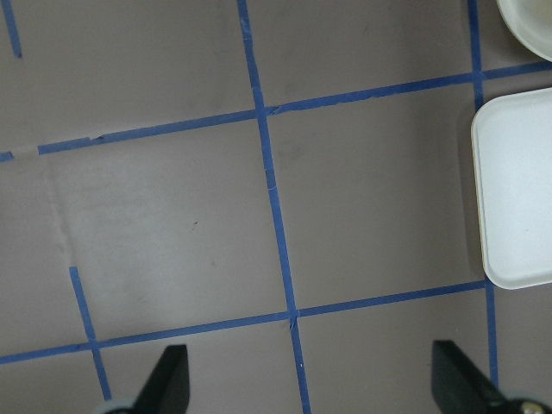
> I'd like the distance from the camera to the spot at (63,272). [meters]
approx. 0.471 meters
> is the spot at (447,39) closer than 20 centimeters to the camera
no
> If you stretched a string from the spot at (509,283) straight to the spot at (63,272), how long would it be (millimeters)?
approx. 528 millimeters
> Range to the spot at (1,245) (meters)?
approx. 0.464 meters
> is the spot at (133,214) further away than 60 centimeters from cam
no
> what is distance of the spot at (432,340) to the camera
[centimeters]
approx. 49.4 centimeters
